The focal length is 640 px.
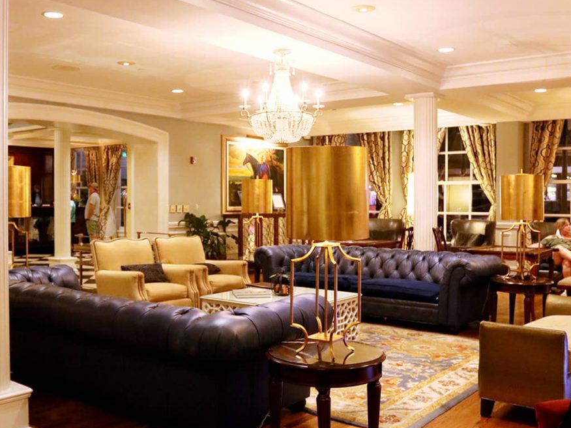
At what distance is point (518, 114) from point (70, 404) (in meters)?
8.55

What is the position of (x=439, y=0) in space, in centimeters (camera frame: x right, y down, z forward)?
(122, -170, 505)

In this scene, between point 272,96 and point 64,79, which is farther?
point 64,79

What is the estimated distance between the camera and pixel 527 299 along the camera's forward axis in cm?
585

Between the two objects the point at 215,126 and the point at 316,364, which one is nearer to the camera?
the point at 316,364

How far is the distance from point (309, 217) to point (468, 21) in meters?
3.59

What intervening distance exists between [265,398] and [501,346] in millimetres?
1452

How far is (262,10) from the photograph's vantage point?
4.97 m

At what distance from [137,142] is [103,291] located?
14.6 feet

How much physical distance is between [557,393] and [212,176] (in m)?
8.22

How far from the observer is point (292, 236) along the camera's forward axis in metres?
2.92

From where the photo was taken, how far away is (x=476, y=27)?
5.80 metres

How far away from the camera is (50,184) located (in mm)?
16417

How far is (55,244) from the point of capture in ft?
33.7

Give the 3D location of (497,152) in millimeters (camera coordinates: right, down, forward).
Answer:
(3695, -1082, 11061)

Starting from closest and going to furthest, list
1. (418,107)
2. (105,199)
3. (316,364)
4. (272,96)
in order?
(316,364) → (272,96) → (418,107) → (105,199)

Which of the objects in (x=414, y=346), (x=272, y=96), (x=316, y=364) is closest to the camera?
(x=316, y=364)

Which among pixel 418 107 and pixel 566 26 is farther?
pixel 418 107

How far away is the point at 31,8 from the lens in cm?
536

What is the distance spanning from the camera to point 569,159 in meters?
10.8

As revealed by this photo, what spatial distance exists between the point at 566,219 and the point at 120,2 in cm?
886

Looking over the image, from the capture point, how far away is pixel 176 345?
3.32m

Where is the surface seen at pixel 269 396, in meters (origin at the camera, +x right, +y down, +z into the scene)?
(-0.08, 0.86, 3.02)
